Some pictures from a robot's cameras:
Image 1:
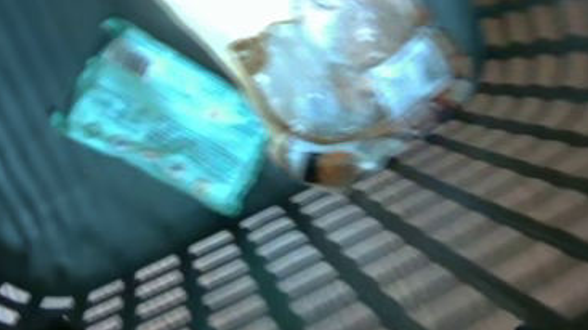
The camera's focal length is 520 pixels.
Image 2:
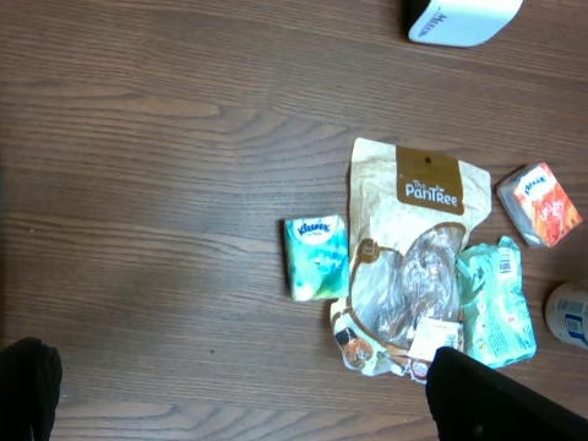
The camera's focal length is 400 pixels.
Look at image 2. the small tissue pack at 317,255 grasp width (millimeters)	55
